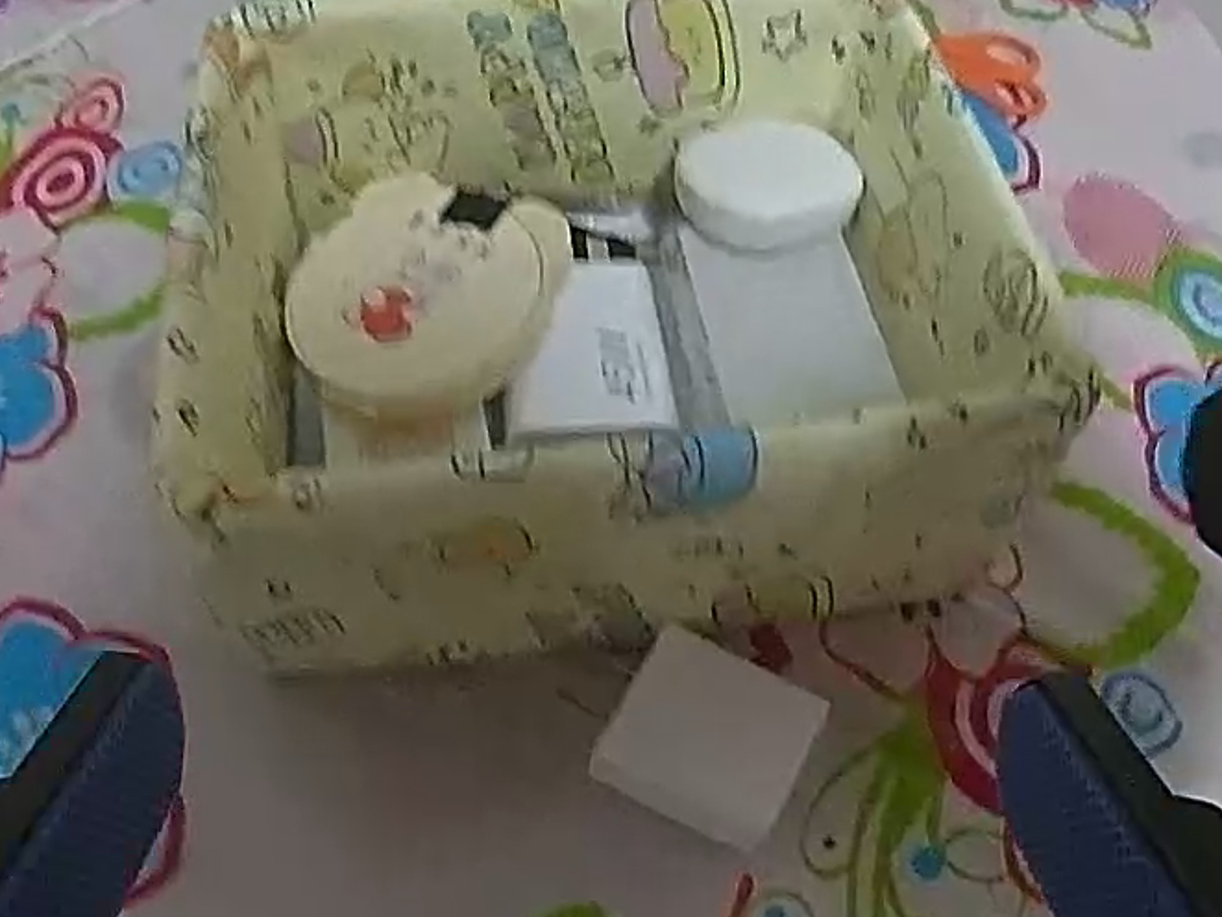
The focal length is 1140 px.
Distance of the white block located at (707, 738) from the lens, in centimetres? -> 25.3 cm
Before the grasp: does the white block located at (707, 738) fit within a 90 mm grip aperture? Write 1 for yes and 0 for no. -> 1
